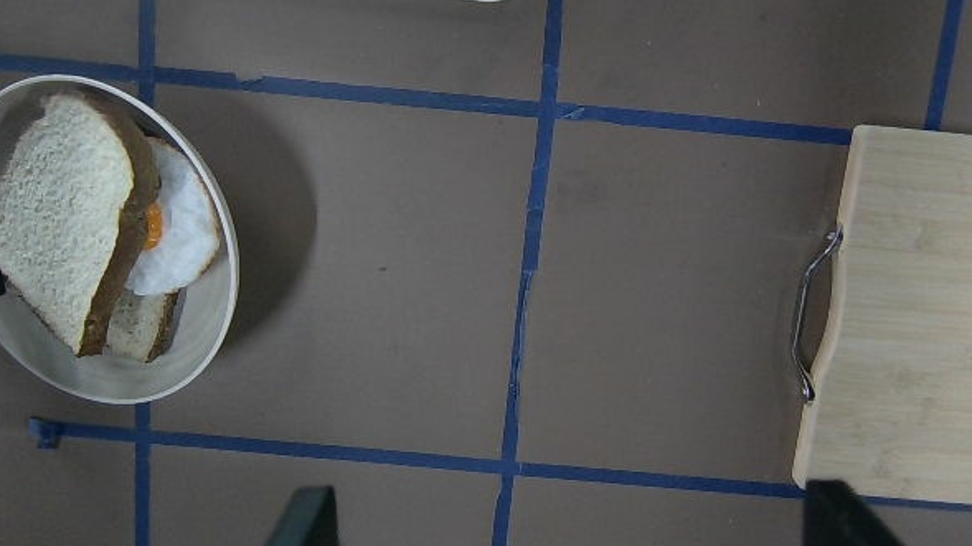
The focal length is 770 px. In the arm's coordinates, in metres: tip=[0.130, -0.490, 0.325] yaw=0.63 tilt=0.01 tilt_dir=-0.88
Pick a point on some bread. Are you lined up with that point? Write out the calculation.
Bread: at (63, 236)
Where the gripper would land: (528, 252)
Gap right in the image ≈ -0.270 m
Gap up in the image ≈ 0.021 m
Image right, in the arm's axes = (cos(yaw), sin(yaw)) = (cos(0.63), sin(0.63)) = (0.808, 0.589)
Image up, in the arm's axes = (-sin(yaw), cos(yaw)) = (-0.589, 0.808)
Move = gap right × image right + gap up × image up = -0.270 × (0.808, 0.589) + 0.021 × (-0.589, 0.808) = (-0.231, -0.142) m
Goal = tip + move = (0.130, -0.490) + (-0.231, -0.142) = (-0.101, -0.632) m
Distance to move = √((-0.231)² + (-0.142)²) = 0.271 m
Lined up (within 0.02 m)? 0.271 ≥ 0.02, so no
